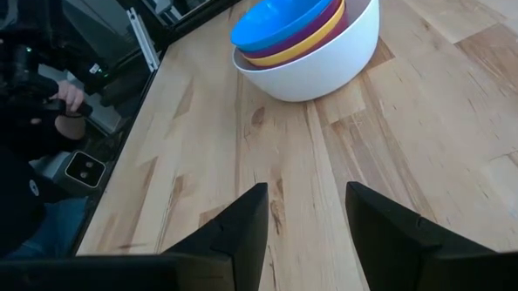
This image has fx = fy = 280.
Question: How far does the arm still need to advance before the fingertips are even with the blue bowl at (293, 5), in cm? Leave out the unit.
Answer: 25.6

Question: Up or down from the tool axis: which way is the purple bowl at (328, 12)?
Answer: up

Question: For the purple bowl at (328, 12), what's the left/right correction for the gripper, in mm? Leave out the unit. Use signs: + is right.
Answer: 29

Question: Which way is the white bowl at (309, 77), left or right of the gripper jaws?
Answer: right

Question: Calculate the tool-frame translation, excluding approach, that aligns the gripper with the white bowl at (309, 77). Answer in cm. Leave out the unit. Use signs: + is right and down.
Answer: (1.3, -2.4)

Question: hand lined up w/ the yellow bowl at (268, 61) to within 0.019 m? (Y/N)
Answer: N

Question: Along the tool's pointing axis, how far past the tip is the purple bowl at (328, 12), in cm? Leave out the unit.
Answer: 16.5

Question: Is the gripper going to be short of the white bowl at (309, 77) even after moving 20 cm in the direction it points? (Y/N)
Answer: N

